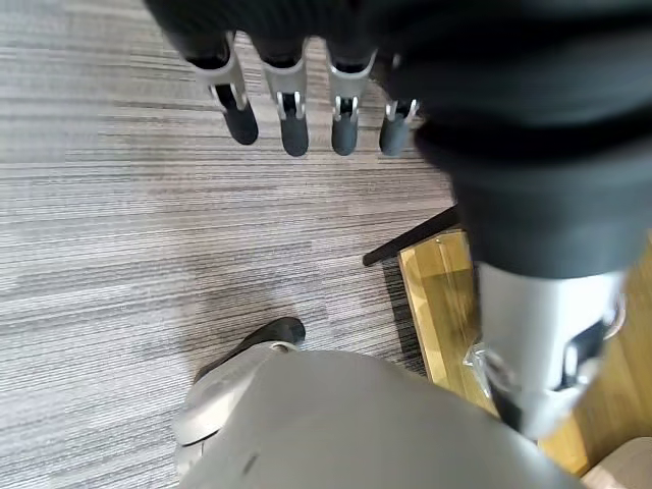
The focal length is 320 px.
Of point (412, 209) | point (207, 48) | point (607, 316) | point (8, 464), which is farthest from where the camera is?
point (412, 209)

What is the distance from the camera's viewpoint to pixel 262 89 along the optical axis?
648 millimetres

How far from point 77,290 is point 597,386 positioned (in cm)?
74.2

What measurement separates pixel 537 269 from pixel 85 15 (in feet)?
2.621

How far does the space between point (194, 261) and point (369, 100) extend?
532mm

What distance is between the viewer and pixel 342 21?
6.5cm

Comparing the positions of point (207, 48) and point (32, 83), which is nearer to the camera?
point (207, 48)

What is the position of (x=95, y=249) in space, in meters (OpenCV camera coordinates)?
(-0.361, -0.022, 0.487)

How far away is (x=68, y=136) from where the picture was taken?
0.504m

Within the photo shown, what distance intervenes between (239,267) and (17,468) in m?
0.391

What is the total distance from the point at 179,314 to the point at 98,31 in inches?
20.21

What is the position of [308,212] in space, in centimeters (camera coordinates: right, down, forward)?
(-4.9, -10.1, 62.6)

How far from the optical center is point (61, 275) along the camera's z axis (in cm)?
46.5

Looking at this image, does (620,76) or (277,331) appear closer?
(620,76)

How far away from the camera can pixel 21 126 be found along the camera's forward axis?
0.482m

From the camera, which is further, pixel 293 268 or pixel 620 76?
pixel 293 268

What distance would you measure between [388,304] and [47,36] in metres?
0.755

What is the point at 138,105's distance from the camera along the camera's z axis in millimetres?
552

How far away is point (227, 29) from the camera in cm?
7.8

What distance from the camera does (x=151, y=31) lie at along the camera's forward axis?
587 mm

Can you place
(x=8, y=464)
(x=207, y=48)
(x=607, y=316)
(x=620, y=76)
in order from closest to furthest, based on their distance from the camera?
(x=620, y=76) → (x=607, y=316) → (x=207, y=48) → (x=8, y=464)

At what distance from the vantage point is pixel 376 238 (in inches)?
26.45

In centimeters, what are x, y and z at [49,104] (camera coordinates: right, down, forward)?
(-44.8, -25.2, 50.1)
